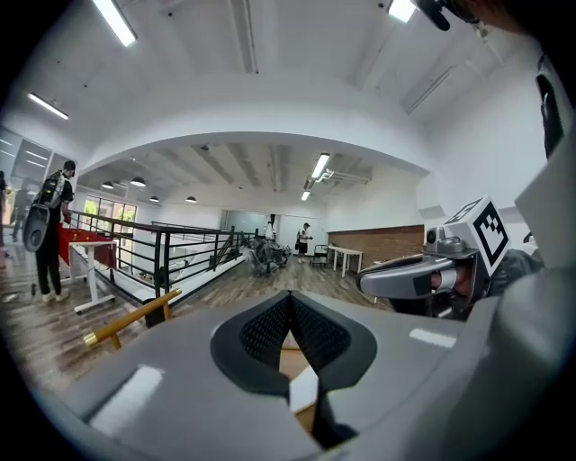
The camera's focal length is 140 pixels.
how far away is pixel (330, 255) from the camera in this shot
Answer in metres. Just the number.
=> 5.26
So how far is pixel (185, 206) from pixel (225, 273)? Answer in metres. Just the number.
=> 4.45
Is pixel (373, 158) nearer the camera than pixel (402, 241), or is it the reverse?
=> pixel (373, 158)
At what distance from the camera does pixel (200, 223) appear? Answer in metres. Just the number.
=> 5.31
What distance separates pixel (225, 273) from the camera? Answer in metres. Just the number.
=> 2.99
